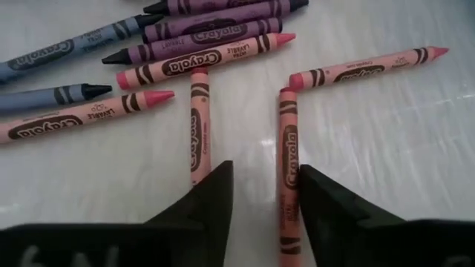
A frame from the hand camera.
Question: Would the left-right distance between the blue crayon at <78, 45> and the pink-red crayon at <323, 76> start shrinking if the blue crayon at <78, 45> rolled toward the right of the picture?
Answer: Yes

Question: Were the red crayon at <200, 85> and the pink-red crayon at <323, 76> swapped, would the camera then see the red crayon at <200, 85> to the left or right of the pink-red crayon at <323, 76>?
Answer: Right

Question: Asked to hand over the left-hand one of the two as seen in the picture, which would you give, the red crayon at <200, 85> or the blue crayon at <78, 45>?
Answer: The blue crayon

